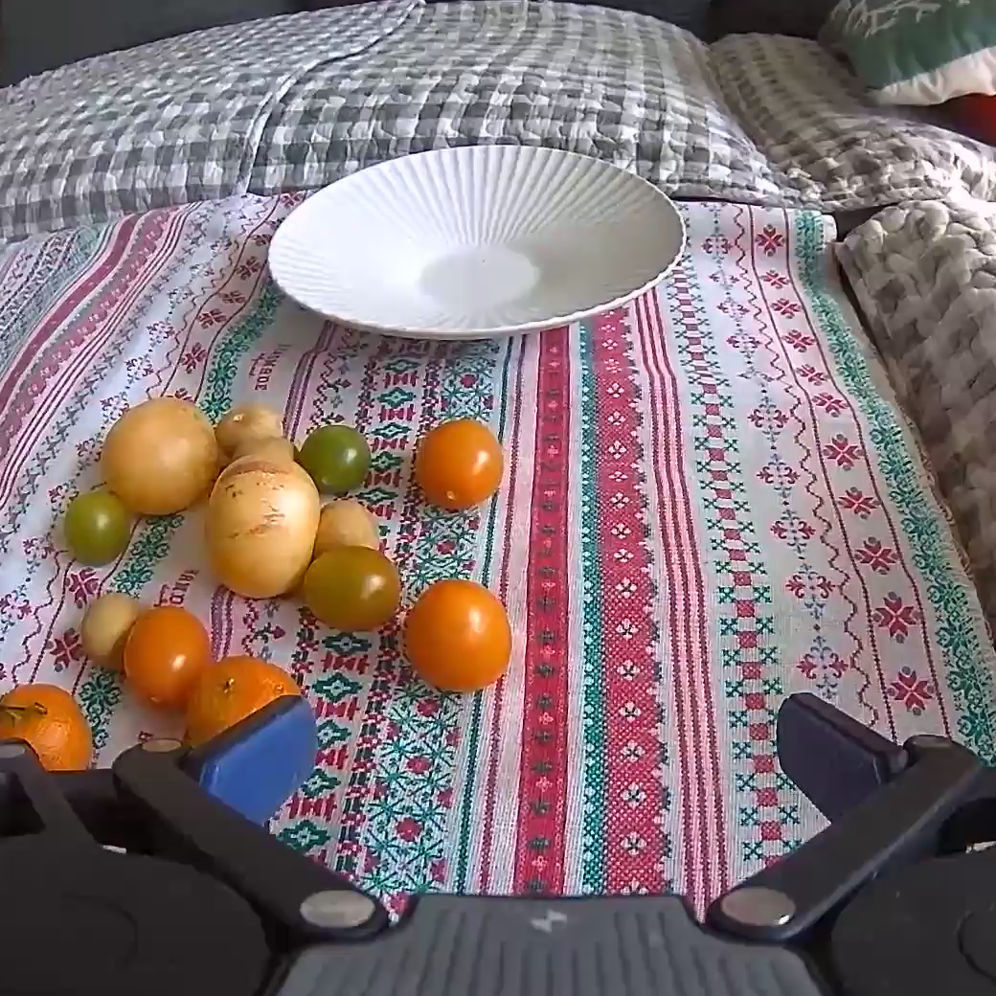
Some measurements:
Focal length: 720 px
Relative to the green pillow at (980, 20), the tan round fruit at (160, 461) is, in the camera's directions, 46.7 cm left, 34.5 cm down and 9.1 cm back.
the depth move for the white ribbed plate at (495, 240) to reach the tan round fruit at (160, 461), relative to the camera, is closer
The answer for where the tan round fruit at (160, 461) is vertically in the image relative to the orange tomato at (458, 625) is up.
